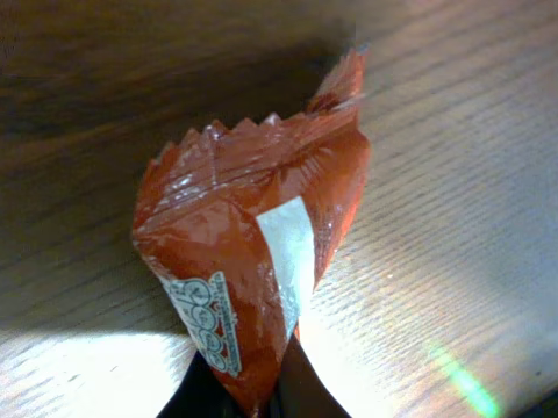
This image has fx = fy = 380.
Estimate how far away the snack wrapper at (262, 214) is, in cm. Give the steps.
Physical size ≈ 3.8 cm
Opposite edges: (149, 162), (336, 249)
Size in the image = √((336 - 149)² + (249 - 162)²) = 206 px
Distance = focal length × physical size / size in the image = 380 × 3.8 / 206 = 7.0 cm
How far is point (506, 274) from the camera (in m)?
0.156
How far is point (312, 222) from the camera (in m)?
0.067
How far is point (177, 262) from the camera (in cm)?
6.2
